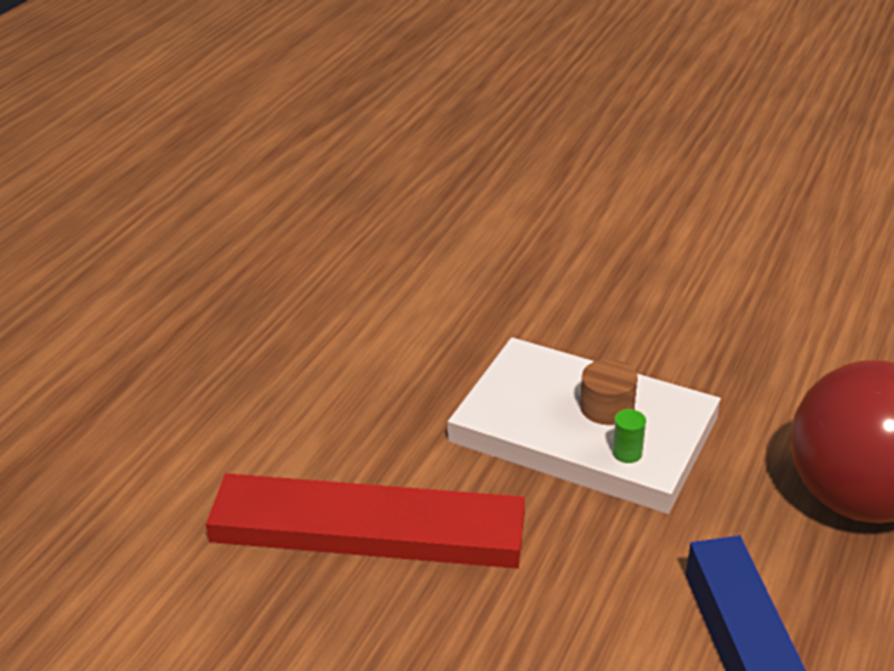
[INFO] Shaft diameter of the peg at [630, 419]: 1 centimeter
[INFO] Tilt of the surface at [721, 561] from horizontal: 0 degrees
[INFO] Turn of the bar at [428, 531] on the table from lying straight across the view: 7 degrees
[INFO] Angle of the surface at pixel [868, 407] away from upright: 60 degrees
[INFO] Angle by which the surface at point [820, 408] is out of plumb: 38 degrees
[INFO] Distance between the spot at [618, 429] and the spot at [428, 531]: 8 centimeters
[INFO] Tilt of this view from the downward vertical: 53 degrees
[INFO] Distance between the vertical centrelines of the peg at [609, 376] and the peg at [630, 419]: 3 centimeters
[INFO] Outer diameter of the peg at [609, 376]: 2 centimeters
